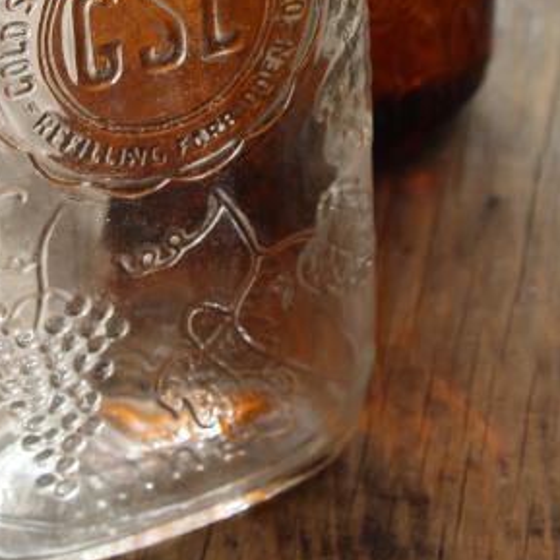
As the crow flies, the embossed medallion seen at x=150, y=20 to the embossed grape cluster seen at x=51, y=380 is 73 millimetres.
